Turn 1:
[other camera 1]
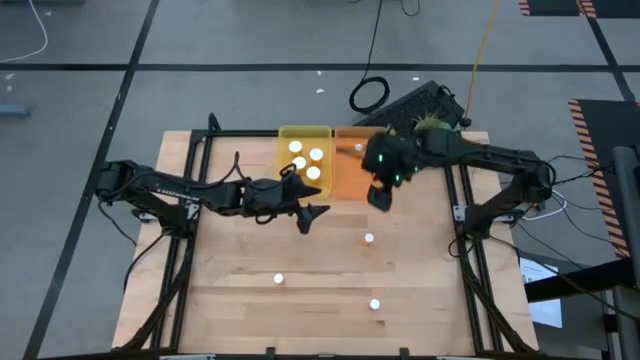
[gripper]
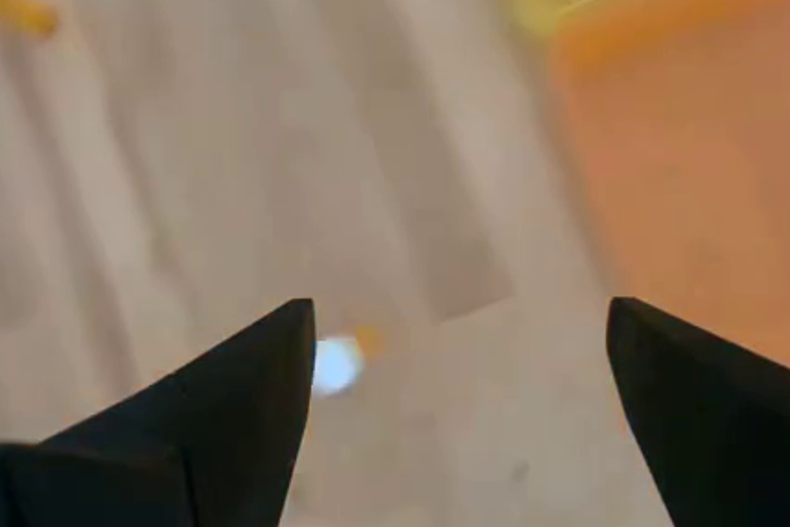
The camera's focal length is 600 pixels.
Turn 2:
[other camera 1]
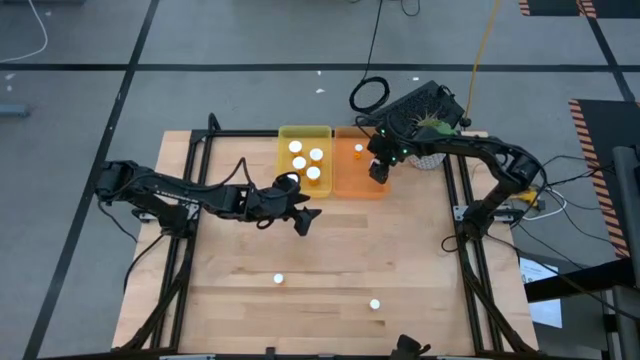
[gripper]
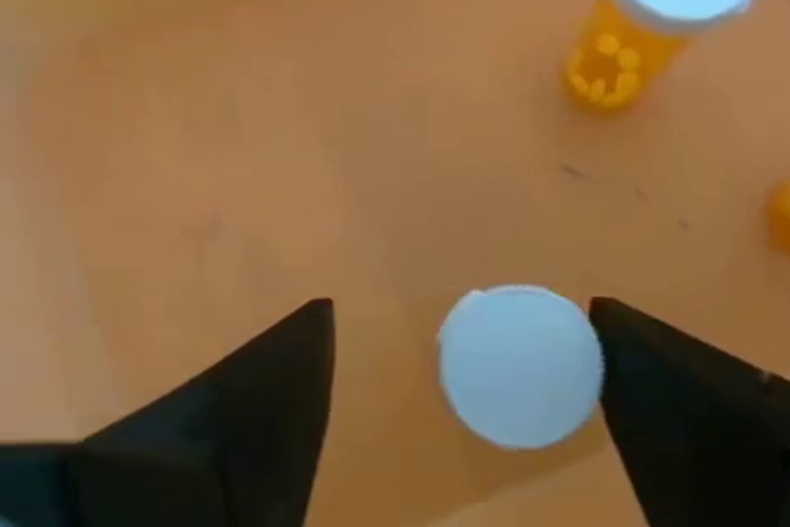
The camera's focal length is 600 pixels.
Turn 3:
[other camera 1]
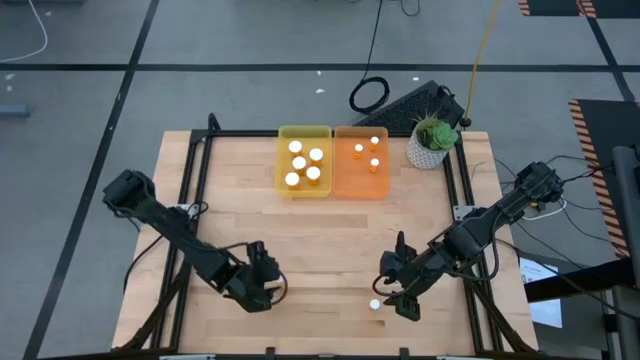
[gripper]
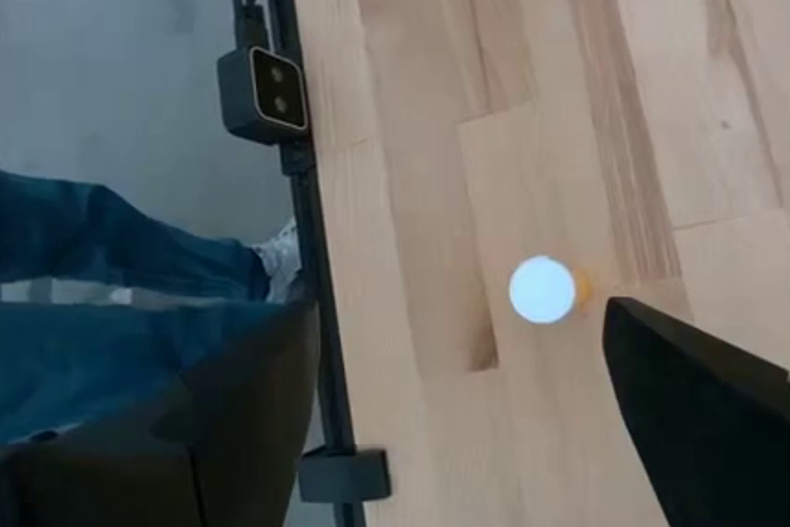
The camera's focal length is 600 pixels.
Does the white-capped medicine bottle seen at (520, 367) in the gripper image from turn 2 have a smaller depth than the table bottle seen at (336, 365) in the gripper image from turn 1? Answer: yep
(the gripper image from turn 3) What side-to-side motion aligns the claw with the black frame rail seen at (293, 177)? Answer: left: 0.078m
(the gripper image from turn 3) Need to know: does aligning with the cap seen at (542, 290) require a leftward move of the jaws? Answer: nope
